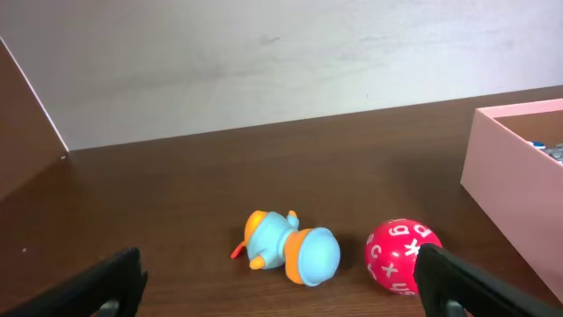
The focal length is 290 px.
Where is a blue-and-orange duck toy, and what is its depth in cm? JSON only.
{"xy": [305, 249], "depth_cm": 25.3}
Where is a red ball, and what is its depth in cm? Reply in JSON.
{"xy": [398, 238], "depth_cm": 23.8}
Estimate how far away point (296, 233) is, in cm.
28.1
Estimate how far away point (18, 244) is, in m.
0.397
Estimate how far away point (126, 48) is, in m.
0.558
